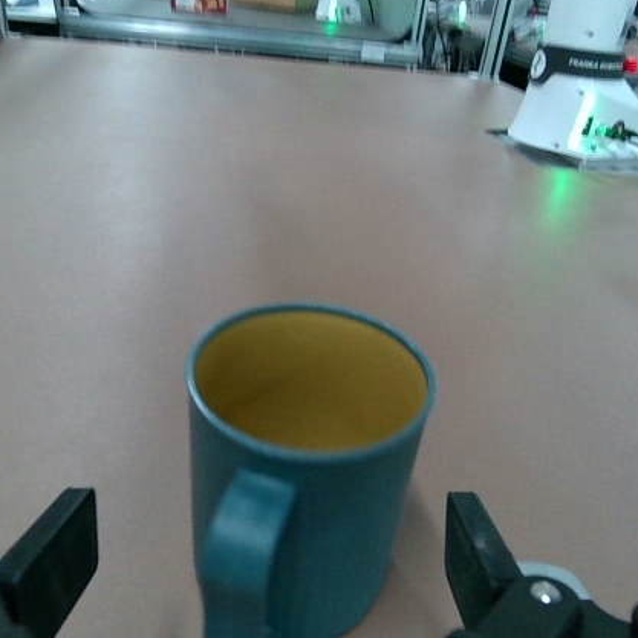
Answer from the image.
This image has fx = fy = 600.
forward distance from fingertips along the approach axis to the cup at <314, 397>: 6.5 centimeters.
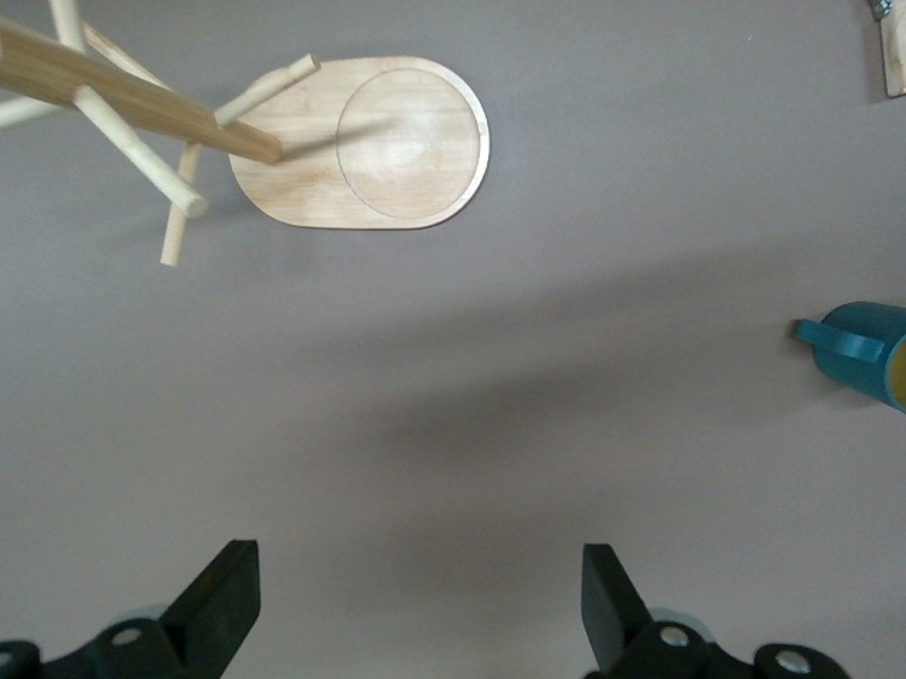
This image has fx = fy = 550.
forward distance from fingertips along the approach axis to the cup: 27.0 centimeters.
